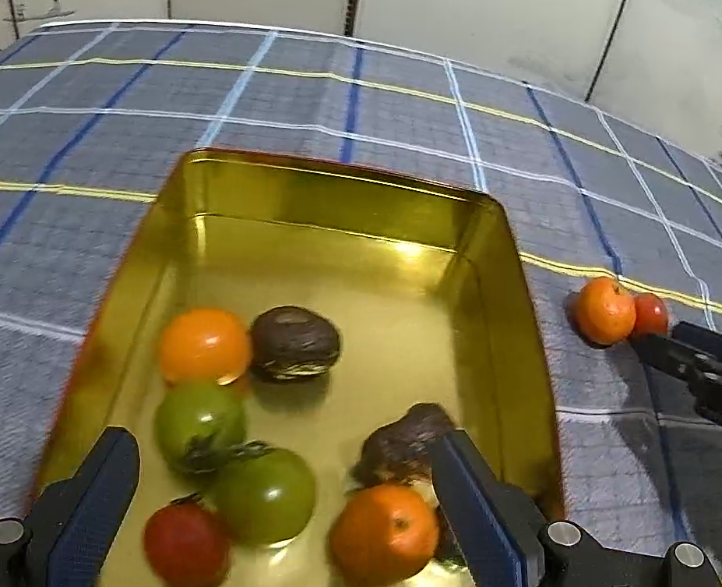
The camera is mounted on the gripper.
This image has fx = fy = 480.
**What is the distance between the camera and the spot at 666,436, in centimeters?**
23.3

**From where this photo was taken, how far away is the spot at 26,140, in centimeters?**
29.7

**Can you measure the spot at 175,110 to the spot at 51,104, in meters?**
0.124

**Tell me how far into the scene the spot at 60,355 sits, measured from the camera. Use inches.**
7.6

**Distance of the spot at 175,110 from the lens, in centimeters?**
35.0

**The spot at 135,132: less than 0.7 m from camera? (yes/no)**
Yes

